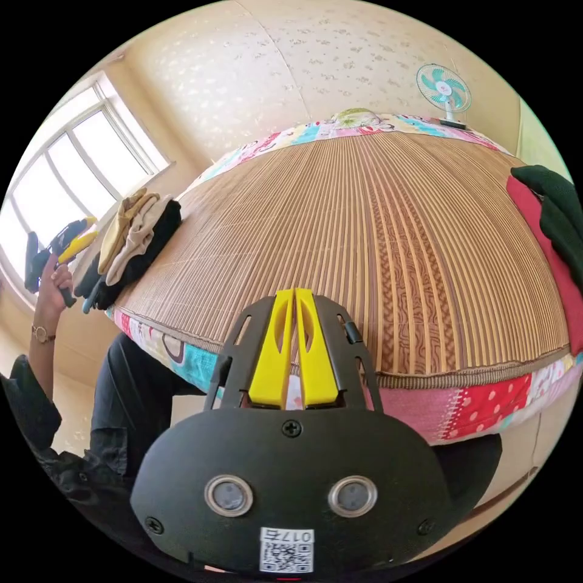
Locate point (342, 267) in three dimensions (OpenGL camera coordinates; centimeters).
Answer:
(6.9, 3.9, -21.9)

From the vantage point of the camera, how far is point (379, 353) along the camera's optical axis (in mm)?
150

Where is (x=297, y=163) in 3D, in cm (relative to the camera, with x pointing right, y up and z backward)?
(2.5, 48.9, -51.3)

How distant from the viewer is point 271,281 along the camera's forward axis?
24.9 cm

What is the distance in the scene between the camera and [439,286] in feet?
0.509

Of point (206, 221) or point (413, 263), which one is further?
point (206, 221)

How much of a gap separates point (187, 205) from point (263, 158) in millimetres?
497

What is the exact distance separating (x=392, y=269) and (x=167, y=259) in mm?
600

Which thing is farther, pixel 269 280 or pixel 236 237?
pixel 236 237

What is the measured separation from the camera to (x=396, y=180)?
285 millimetres

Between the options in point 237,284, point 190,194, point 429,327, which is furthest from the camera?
point 190,194

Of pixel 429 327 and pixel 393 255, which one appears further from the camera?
pixel 393 255

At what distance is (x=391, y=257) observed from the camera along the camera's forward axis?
199mm

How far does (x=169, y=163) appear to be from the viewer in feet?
4.397

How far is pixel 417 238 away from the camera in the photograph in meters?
0.196

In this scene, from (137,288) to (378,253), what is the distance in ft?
2.383

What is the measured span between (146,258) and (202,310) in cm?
48.1

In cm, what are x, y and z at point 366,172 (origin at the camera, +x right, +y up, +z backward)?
(19.3, 31.5, -33.8)

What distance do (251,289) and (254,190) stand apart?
0.408m

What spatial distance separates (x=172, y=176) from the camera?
140.4cm

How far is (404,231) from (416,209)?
2.85 inches

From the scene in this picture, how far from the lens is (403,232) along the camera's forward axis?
0.690 feet

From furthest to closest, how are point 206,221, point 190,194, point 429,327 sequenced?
point 190,194 → point 206,221 → point 429,327
